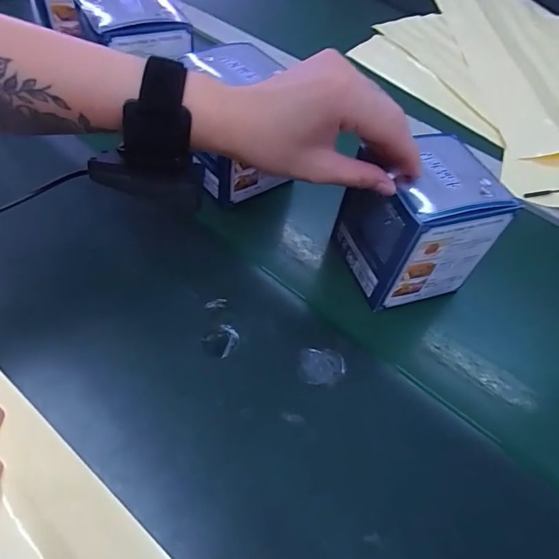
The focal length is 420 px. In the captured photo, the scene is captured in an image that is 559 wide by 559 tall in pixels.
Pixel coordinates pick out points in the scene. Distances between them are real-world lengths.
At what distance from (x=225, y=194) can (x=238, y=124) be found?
125 millimetres

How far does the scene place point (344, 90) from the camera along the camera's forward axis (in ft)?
0.686

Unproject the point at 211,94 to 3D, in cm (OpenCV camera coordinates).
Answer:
(-3.7, -10.1, 22.9)

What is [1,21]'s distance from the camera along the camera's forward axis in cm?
20.0

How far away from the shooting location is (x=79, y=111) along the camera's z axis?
21.5 centimetres

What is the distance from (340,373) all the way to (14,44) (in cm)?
25.0

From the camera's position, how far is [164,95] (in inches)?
8.64

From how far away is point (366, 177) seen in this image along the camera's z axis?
9.98 inches

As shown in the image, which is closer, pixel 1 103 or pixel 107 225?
pixel 1 103

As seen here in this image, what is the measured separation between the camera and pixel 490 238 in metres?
0.285

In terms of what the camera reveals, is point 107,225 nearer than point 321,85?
No

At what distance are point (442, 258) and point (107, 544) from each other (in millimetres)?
248

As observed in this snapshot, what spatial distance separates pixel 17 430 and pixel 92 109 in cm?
17.9

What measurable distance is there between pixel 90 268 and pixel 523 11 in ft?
2.550

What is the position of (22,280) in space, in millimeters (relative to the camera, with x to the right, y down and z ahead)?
(-218, 1, 359)

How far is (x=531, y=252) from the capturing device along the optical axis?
693mm

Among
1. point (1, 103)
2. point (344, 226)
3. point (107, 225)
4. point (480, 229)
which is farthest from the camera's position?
point (107, 225)

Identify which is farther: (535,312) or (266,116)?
(535,312)

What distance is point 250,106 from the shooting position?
0.224 metres

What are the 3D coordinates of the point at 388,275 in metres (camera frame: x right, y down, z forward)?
(0.074, -0.003, 0.286)

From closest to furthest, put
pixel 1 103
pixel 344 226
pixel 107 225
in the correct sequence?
pixel 1 103
pixel 344 226
pixel 107 225

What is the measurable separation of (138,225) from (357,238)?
19.2cm

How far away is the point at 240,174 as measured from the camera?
33.8 centimetres
